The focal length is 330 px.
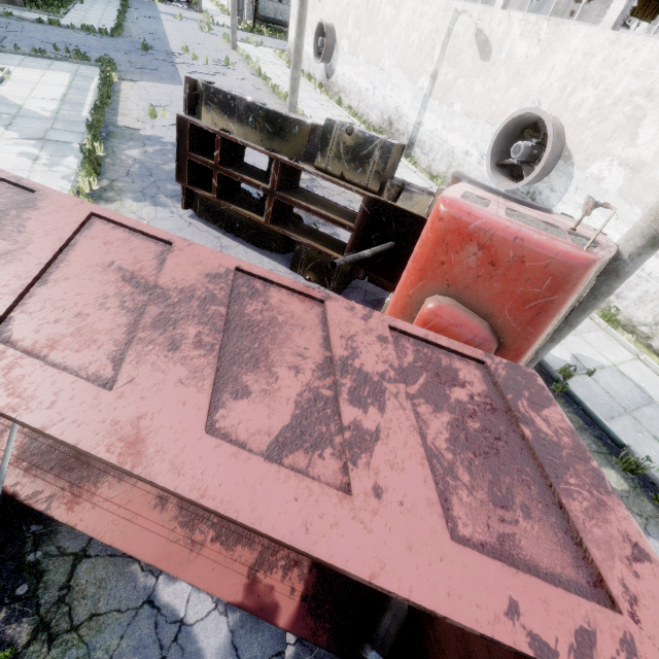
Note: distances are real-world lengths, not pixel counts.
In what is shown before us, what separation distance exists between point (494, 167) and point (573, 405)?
8.38 m

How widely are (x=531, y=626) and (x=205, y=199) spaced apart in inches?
342

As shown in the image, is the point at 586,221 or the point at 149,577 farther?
the point at 586,221

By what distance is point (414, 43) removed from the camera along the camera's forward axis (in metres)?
14.4

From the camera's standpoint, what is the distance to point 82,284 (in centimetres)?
192

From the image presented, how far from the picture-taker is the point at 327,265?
7.16 meters

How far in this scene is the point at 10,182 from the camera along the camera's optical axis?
2.46 meters

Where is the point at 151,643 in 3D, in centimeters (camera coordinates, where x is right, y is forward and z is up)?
(-169, 313, -298)

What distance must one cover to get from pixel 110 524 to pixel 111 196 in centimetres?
789

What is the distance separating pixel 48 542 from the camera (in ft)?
11.4

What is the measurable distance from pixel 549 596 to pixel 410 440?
74 cm

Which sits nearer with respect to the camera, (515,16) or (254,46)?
(515,16)

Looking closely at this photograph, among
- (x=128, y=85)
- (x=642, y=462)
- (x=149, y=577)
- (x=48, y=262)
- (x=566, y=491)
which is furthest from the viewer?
(x=128, y=85)

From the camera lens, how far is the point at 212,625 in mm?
3291

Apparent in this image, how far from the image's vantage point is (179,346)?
1717 mm

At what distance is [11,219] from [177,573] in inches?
138

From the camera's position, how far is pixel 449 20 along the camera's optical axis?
1256cm

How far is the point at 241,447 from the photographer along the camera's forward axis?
4.76 feet

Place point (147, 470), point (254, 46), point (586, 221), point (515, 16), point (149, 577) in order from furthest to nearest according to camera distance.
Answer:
point (254, 46)
point (515, 16)
point (586, 221)
point (149, 577)
point (147, 470)

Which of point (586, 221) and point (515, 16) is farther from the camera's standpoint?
point (515, 16)

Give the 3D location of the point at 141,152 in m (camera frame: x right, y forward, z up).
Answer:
(-5.92, 10.38, 5.56)

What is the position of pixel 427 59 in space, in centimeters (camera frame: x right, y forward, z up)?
(412, 1380, 1132)

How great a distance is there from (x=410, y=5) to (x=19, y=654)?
70.1ft
